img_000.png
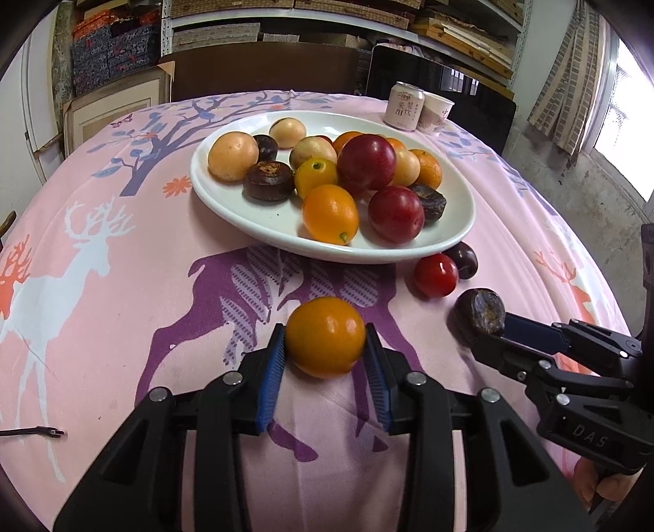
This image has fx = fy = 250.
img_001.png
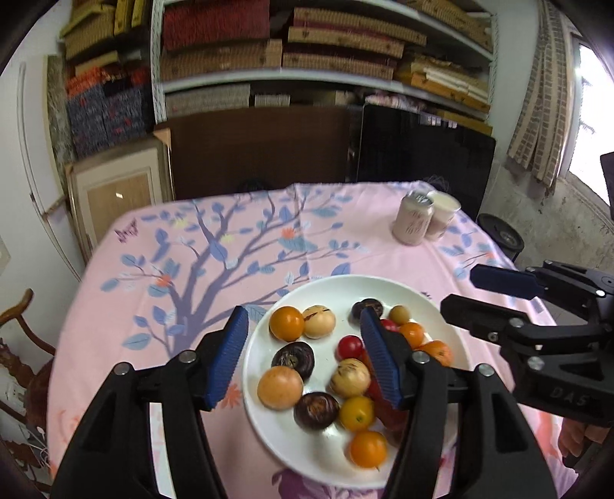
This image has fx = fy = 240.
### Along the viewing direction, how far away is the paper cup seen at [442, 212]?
39.1 centimetres.

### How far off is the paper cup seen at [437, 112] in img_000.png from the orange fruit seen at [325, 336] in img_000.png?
48.4 centimetres.

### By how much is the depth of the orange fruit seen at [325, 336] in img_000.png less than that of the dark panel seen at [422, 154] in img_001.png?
91.7 centimetres.

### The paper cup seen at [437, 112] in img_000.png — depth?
37.9 centimetres.

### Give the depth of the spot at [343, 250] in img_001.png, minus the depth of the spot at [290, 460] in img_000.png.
30.8 centimetres.

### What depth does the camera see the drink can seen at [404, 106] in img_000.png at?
36.5 centimetres.

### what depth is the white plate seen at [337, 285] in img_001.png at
30.3 centimetres.

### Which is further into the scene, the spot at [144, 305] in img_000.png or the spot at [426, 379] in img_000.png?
The spot at [144, 305] in img_000.png.

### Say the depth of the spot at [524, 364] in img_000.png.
9.1 centimetres.

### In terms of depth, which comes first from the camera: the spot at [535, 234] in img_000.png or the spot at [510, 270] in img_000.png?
The spot at [510, 270] in img_000.png.

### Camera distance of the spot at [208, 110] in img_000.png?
35.3 centimetres.

